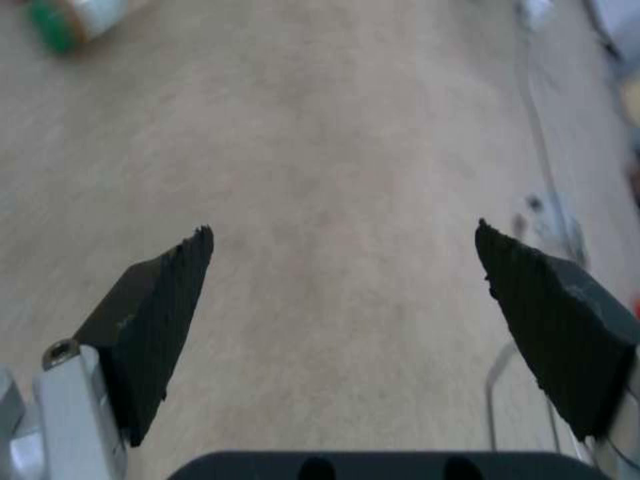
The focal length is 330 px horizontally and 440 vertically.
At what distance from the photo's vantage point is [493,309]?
76.7 centimetres

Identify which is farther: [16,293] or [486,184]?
[486,184]

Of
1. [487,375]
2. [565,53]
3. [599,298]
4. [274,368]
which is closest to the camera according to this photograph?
[599,298]

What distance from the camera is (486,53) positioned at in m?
1.086

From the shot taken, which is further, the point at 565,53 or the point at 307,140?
the point at 565,53

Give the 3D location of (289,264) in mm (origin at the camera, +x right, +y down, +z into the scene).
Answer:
(-47, 26, 483)

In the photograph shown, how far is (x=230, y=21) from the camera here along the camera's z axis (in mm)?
517

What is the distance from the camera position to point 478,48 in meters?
1.060

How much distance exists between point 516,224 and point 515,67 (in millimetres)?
568

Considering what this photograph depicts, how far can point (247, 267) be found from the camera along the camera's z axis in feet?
1.459

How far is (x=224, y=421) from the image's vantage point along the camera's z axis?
1.270ft

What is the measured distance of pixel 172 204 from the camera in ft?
1.331

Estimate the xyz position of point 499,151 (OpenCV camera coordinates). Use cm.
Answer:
(54.1, -20.4, 97.6)

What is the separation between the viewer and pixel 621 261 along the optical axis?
1418mm

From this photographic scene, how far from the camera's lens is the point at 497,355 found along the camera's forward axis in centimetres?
73.5

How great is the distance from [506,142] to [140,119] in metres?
1.022

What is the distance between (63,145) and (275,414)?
1.121ft

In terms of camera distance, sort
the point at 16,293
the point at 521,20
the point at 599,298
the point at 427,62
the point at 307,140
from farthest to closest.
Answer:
the point at 521,20 > the point at 427,62 > the point at 307,140 > the point at 16,293 > the point at 599,298

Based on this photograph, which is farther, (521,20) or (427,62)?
(521,20)

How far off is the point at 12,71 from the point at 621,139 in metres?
2.707

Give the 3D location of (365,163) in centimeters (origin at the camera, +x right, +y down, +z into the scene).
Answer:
(8.6, -11.1, 62.6)

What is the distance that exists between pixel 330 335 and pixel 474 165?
60.0 cm

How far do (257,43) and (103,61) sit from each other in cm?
23.1
